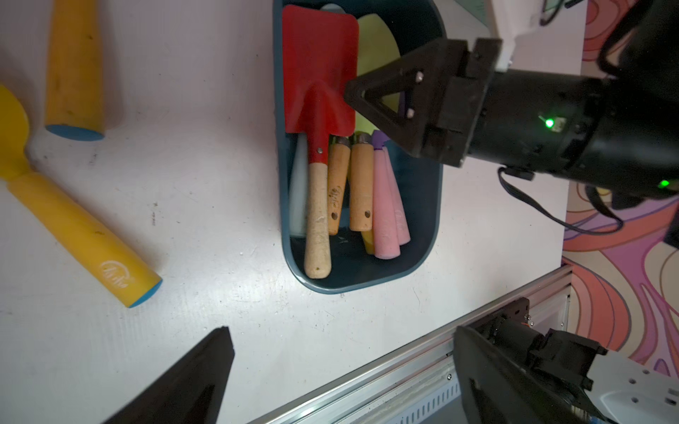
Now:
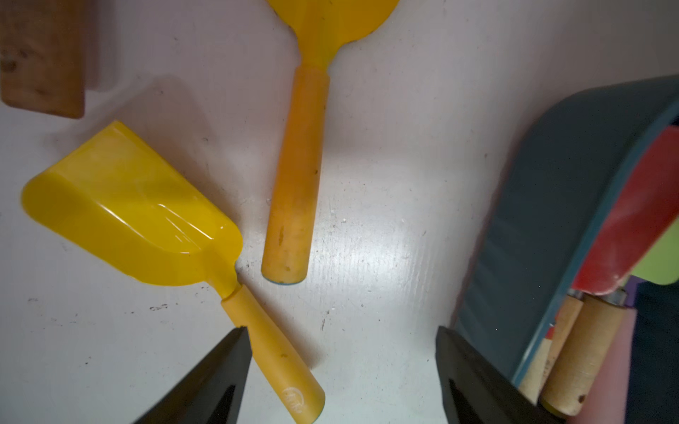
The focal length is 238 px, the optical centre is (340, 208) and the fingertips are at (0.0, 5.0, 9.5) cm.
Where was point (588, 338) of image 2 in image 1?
[358, 169]
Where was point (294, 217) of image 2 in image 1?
[69, 69]
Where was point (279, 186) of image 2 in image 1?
[52, 46]
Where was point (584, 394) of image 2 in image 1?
[367, 210]
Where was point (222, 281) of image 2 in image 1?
[5, 163]
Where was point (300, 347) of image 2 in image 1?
[132, 245]
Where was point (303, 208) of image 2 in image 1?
[79, 62]
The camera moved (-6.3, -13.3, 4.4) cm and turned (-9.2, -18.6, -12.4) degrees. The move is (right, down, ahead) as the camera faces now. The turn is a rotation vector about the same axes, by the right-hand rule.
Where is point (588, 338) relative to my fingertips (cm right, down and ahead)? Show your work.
In image 1: (358, 169)
Lens distortion: small
With the camera's turn undone = (358, 169) rotated by (9.2, 18.6, 12.4) degrees = (457, 137)
Disparity in y = 137 - 338 = -201 px
Pixels from centre = 137 - 208 = -71 px
Depth = (focal length * move down - pixels from centre * move ahead) / disparity = (238 * (-13.3) - (-71) * 4.4) / (-201) = (-3165.4 - (-312.4)) / (-201) = -2853 / (-201) = 14.2 cm
Right of the camera ≈ 14.9 cm
Down from the camera ≈ 7.3 cm
Offset = (right, down, depth) - fingertips = (14.9, 7.3, 14.2) - (0.0, 5.0, 9.5) = (14.9, 2.3, 4.7) cm
Between the fingers? no
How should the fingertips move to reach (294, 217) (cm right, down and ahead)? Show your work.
In image 1: (69, 69)
Lens distortion: small
With the camera's turn undone = (69, 69) rotated by (9.2, 18.6, 12.4) degrees = (215, 13)
Disparity in y = 13 - 217 = -204 px
Pixels from centre = 13 - 208 = -195 px
Depth = (focal length * move down - pixels from centre * move ahead) / disparity = (238 * (-13.3) - (-195) * 4.4) / (-204) = (-3165.4 - (-858)) / (-204) = -2307.4 / (-204) = 11.3 cm
Right of the camera = (x - centre x) * depth / focal length = (294 - 340) * 11.3 / 238 = -2.2 cm
Down from the camera = (y - centre y) * depth / focal length = (217 - 208) * 11.3 / 238 = 0.4 cm
Offset = (right, down, depth) - fingertips = (-2.2, 0.4, 11.3) - (0.0, 5.0, 9.5) = (-2.2, -4.6, 1.8) cm
Between the fingers? no
